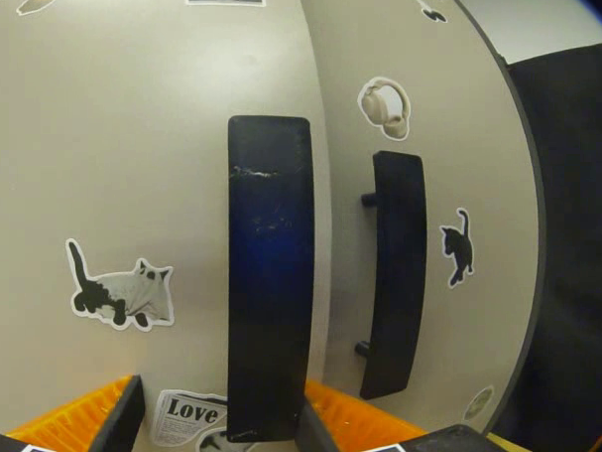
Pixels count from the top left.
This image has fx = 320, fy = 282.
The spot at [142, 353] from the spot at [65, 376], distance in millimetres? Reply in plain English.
roughly 50 mm

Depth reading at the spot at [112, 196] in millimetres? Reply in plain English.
Its depth is about 124 mm.

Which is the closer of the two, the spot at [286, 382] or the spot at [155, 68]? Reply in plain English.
The spot at [286, 382] is closer.

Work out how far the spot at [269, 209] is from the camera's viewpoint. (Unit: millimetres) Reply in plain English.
It's about 109 mm away.

